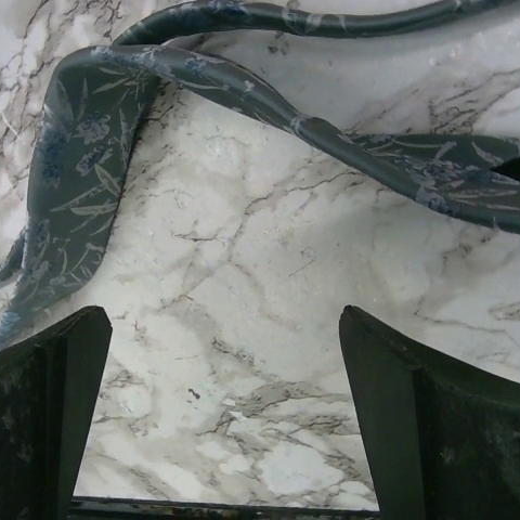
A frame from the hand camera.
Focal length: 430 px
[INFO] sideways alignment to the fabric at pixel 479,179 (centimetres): right: 8.1
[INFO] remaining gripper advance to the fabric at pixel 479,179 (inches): 0.9
